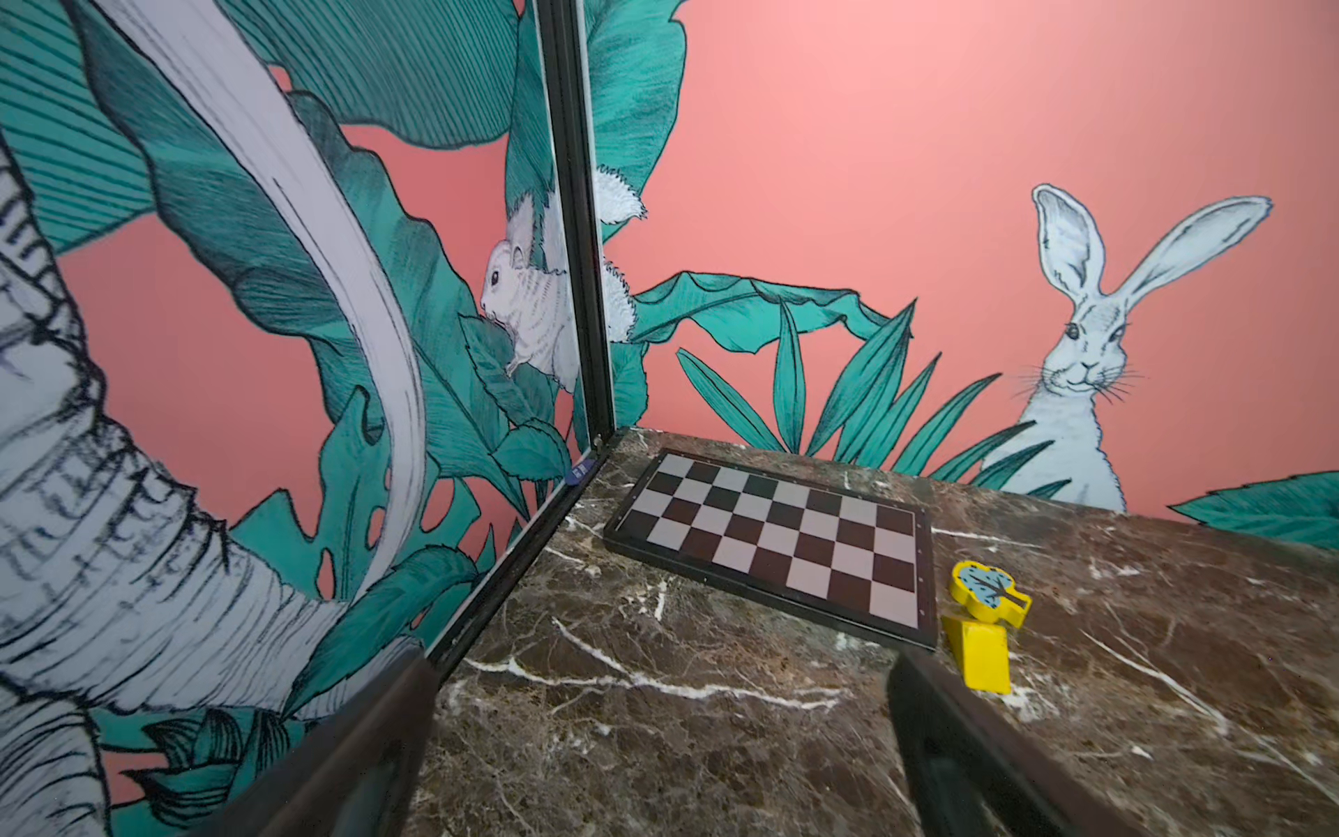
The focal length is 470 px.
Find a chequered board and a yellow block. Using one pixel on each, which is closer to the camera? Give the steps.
Chequered board: at (825, 545), depth ≈ 42.1 cm
Yellow block: at (978, 640), depth ≈ 34.5 cm
Depths: 34.5 < 42.1
Answer: yellow block
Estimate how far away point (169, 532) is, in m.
0.23
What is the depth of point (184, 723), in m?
0.25
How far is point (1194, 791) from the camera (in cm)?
28.4
